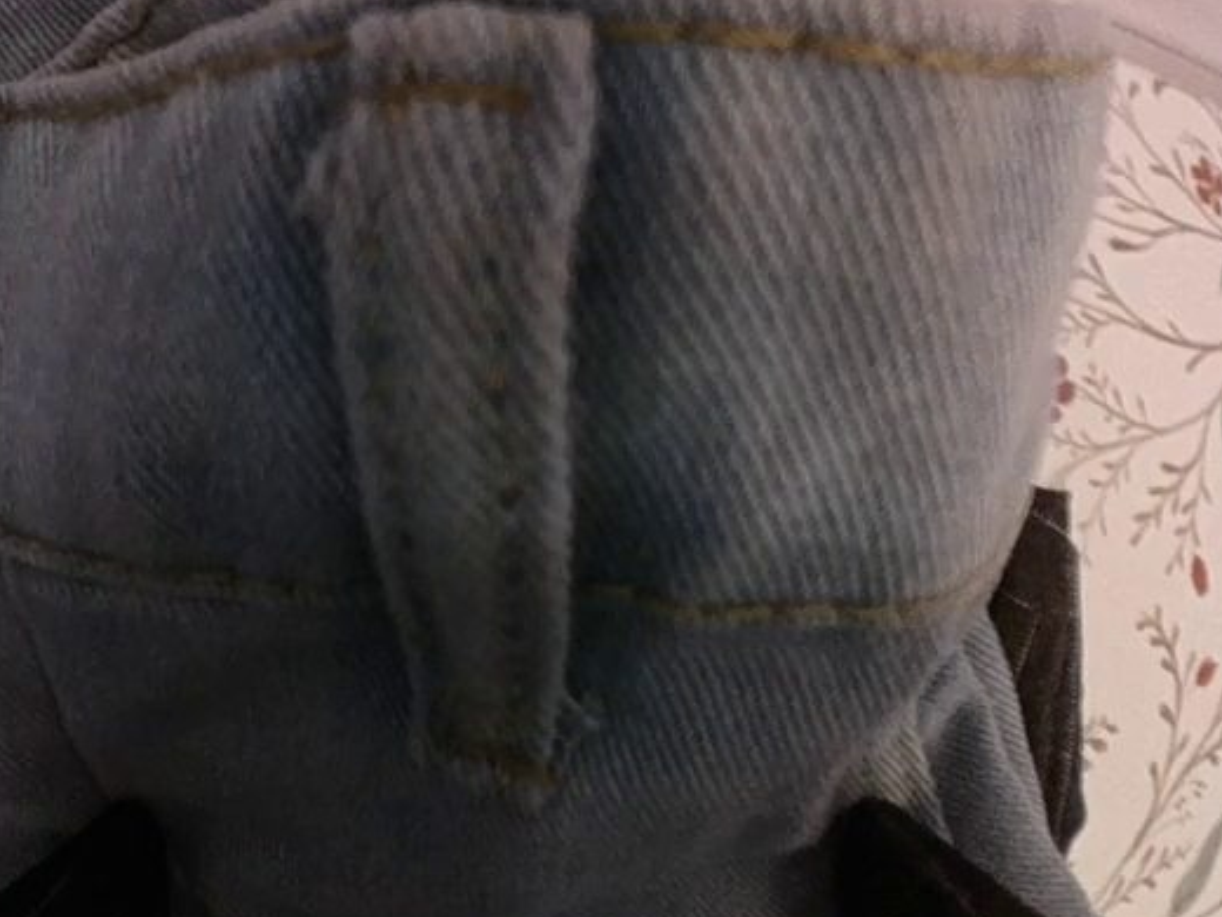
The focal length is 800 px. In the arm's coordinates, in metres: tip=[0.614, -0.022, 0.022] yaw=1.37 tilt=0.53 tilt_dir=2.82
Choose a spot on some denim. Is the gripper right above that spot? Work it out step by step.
Denim: pixel (428, 431)
Going straight down, the gripper lands at: (501, 856)
Offset right in the image ≈ -0.008 m
Offset up in the image ≈ 0.050 m
Image right, in the arm's axes = (cos(yaw), sin(yaw)) = (cos(1.37), sin(1.37)) = (0.199, 0.980)
Image up, in the arm's axes = (-sin(yaw), cos(yaw)) = (-0.980, 0.199)
Move = offset right · image right + offset up · image up = -0.008 · (0.199, 0.980) + 0.050 · (-0.980, 0.199) = (-0.051, 0.002) m
Goal = tip + move = (0.614, -0.022) + (-0.051, 0.002) = (0.563, -0.020) m
Length of the move = √((-0.051)² + 0.002²) = 0.051 m
Lined up (within 0.02 m)? 0.051 ≥ 0.02, so no
